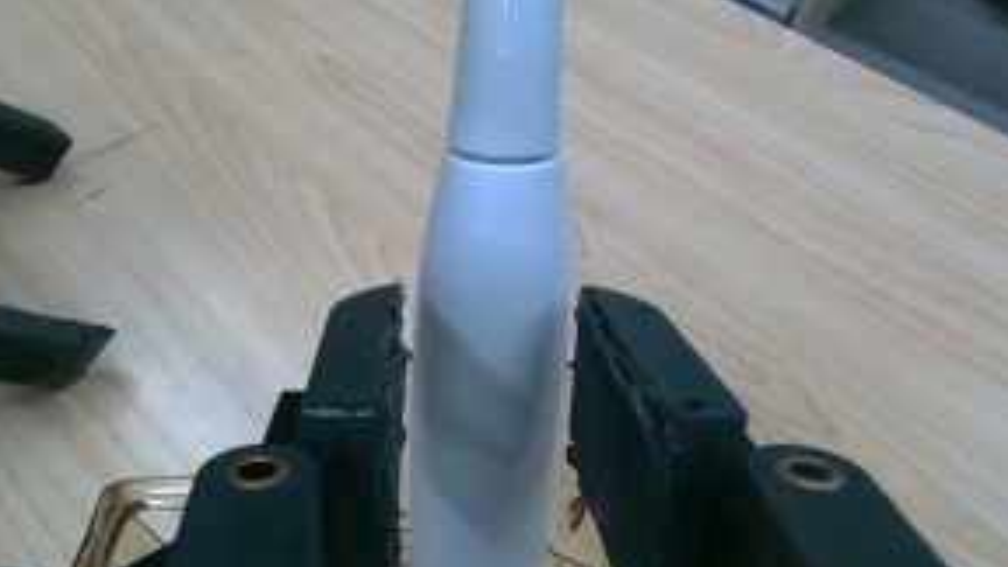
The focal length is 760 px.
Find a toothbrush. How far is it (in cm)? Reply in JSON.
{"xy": [495, 246], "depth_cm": 8.8}
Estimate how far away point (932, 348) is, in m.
0.255
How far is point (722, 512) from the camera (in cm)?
7.5
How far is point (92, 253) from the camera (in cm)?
26.7
